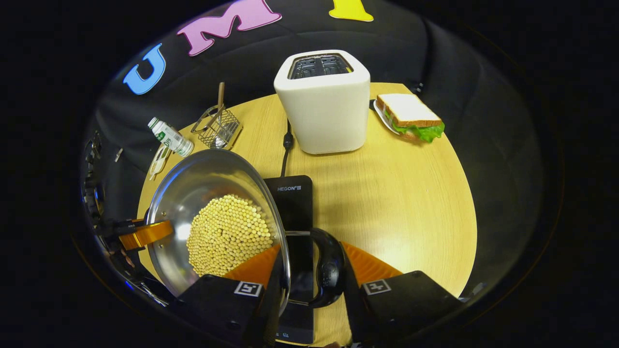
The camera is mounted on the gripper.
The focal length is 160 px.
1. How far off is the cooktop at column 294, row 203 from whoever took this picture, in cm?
20.1 cm
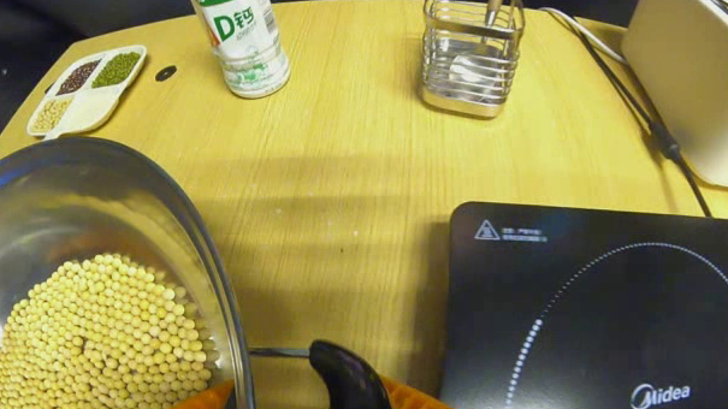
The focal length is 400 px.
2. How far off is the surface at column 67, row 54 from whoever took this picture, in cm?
50.7 cm
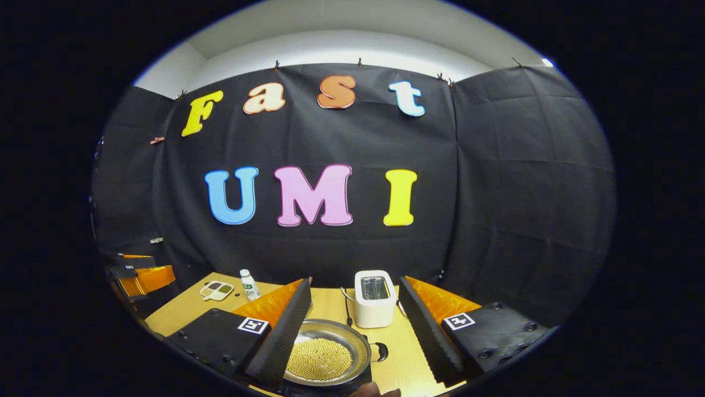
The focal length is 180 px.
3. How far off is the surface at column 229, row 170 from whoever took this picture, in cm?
75.6 cm
